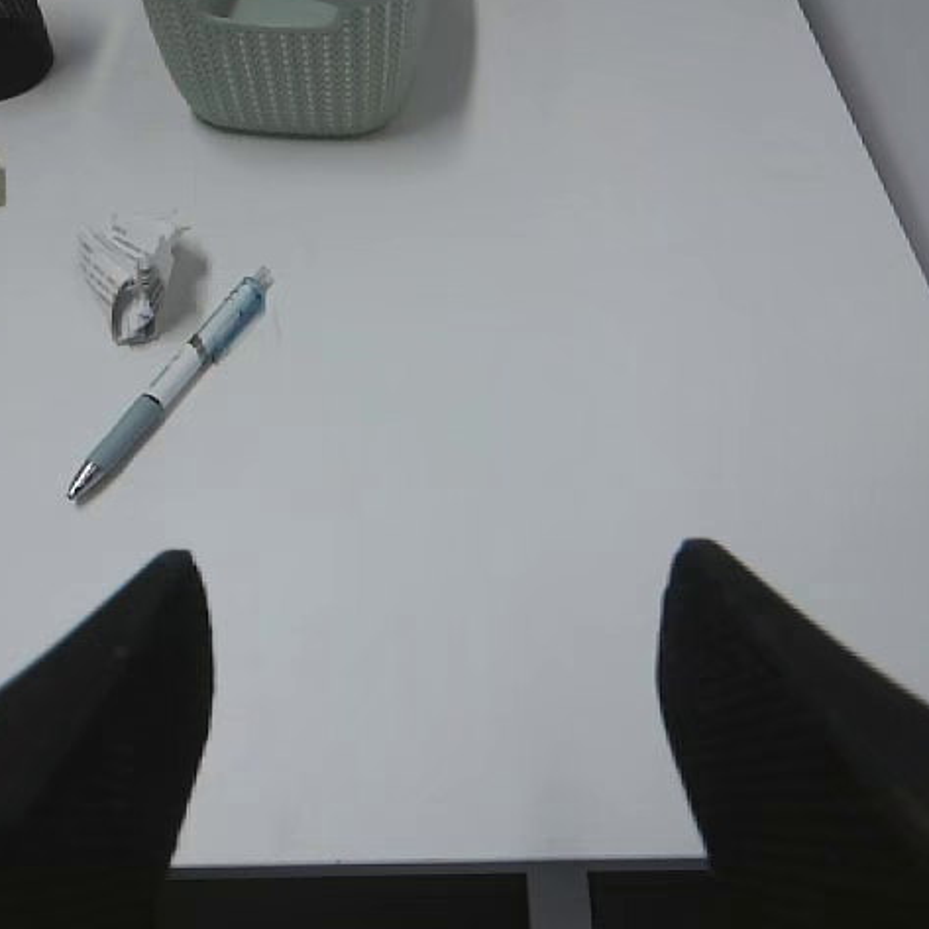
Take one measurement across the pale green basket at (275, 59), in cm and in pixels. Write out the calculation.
True size ≈ 13.0 cm
Opposite edges: (165, 61), (415, 61)
Size in the image = 415 − 165 = 250 px
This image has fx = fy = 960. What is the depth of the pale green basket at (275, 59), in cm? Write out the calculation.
Depth = focal length × true size ÷ size in the image = 960 × 13.0 ÷ 250 = 49.9 cm
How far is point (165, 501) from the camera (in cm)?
39.2
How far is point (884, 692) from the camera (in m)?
0.085
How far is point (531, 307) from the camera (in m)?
0.464
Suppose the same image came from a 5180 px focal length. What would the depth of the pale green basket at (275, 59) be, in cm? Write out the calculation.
Depth = focal length × true size ÷ size in the image = 5180 × 13.0 ÷ 250 = 269.4 cm
